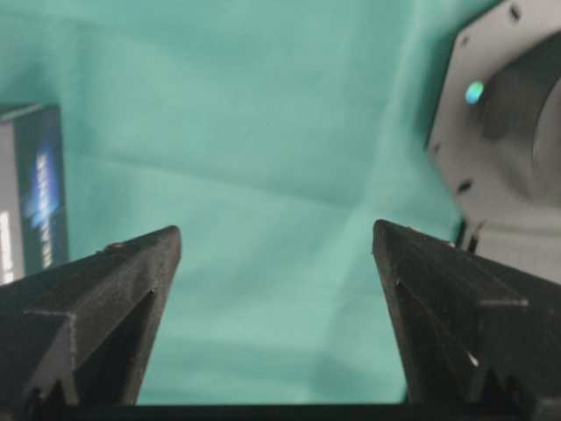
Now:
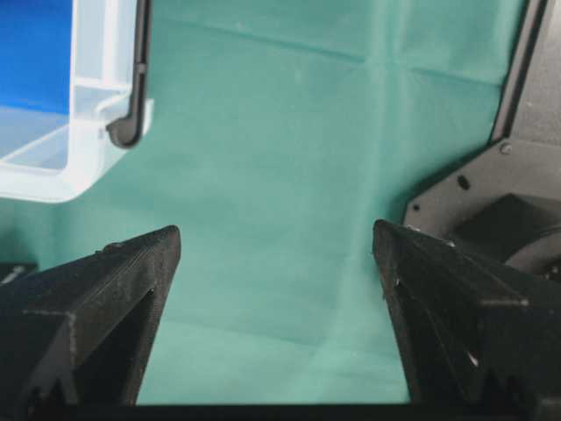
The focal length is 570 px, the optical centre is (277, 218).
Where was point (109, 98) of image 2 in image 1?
out of view
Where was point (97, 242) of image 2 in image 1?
[127, 85]
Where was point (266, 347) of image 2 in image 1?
[299, 210]
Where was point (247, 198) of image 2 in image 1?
[286, 40]
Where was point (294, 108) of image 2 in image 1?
out of view
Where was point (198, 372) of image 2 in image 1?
[227, 236]
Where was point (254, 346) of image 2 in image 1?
[287, 208]
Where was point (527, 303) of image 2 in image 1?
on the gripper
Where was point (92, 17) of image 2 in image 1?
out of view
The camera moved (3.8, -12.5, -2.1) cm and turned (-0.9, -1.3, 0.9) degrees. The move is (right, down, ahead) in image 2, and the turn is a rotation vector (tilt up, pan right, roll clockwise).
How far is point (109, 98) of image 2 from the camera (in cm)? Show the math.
Same point in image 1: out of view, so can't triangulate
Estimated depth ≈ 26.7 cm
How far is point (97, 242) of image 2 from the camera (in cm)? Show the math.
Same point in image 1: (127, 85)
Lens distortion: small
With the camera's turn undone = (127, 85) rotated by (0.9, 1.3, -0.9) degrees = (138, 79)
Disparity in y = 79 - 242 = -163 px
Pixels from centre = 79 - 218 = -139 px
Depth = (focal length * move down - pixels from centre * move ahead) / disparity = (570 * (-12.5) - (-139) * (-2.1)) / (-163) = (-7125 - 291.9) / (-163) = -7416.9 / (-163) = 45.5 cm
